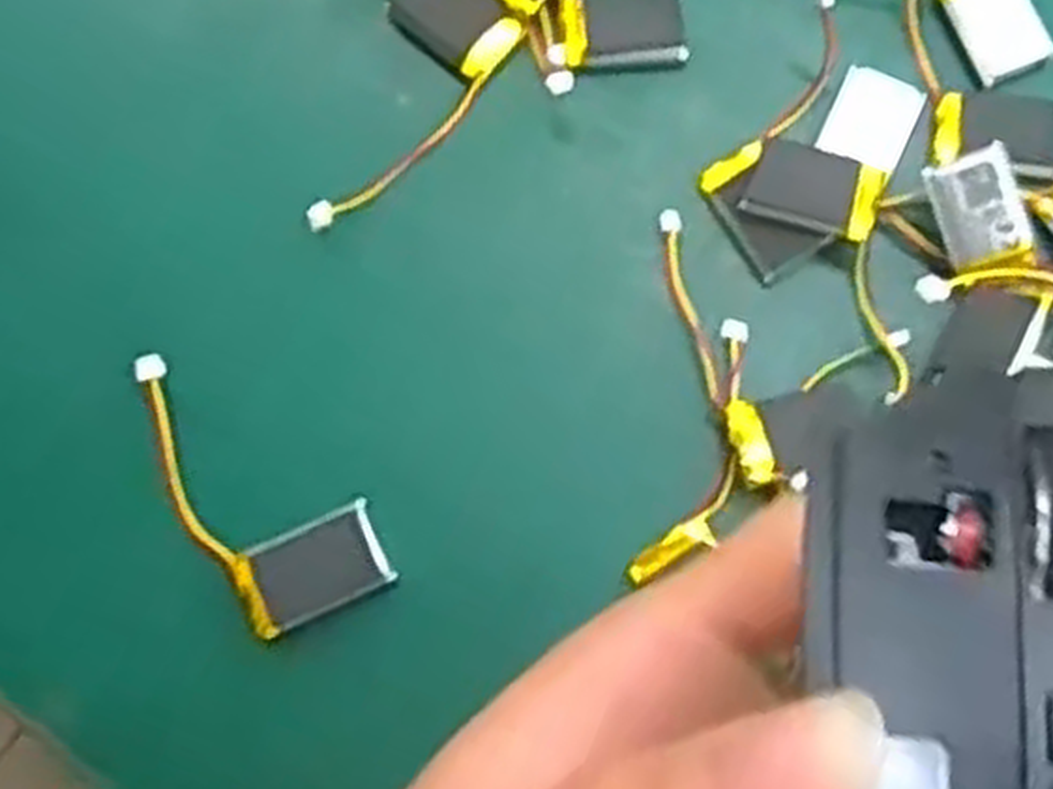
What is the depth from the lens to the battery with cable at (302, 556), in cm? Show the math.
Opposite edges: (144, 354), (324, 622)
Physical size across the view ≈ 7.3 cm
Size in pixels = √((324 - 144)² + (622 - 354)²) = 323 px
Focal length ≈ 1370 px
Distance from the camera = focal length · physical size / size in pixels = 1370 · 7.3 / 323 = 31.0 cm
